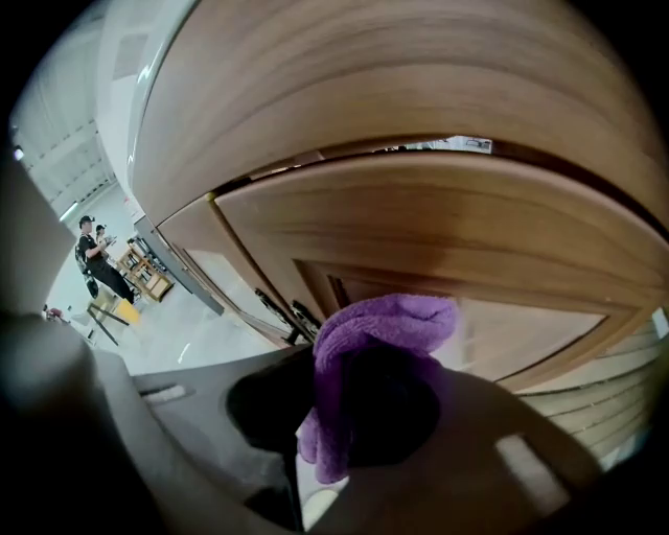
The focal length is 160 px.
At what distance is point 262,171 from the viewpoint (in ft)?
0.203

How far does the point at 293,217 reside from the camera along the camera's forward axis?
7.1 centimetres

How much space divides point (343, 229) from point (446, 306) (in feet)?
0.228

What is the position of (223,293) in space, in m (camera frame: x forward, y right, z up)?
(0.277, -0.227, -0.054)

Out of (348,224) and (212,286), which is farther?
(212,286)

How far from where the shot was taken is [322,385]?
0.080m

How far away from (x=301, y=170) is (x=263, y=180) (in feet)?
0.067

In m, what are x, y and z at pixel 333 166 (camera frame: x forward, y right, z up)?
(0.042, 0.000, 0.029)

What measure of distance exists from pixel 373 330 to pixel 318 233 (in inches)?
2.25

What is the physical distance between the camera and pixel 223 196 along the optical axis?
8.1cm

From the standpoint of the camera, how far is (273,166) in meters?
0.059

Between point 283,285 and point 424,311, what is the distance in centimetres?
9.8

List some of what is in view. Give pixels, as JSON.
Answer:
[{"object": "wooden cabinet door", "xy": [461, 252]}, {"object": "cloth", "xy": [381, 334]}]

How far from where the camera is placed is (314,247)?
0.082 metres

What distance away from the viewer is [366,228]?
6.2 centimetres

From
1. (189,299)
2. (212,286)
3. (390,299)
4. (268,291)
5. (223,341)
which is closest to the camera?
(390,299)

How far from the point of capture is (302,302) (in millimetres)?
122

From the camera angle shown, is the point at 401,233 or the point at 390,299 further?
the point at 390,299
